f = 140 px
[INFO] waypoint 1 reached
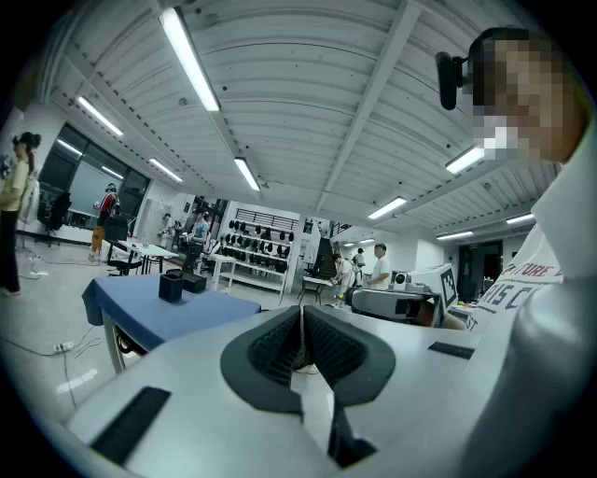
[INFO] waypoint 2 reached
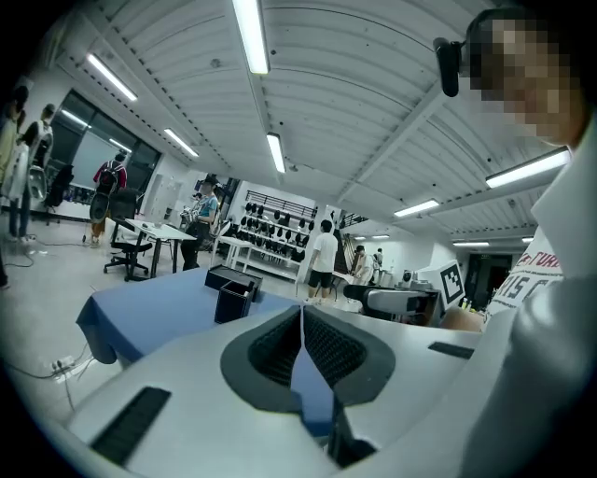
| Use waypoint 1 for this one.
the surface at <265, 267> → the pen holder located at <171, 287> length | 3.28 m. |
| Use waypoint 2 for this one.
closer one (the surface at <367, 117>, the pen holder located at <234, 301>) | The pen holder located at <234, 301>. |
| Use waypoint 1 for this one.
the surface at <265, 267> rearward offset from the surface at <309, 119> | 2.23 m. |
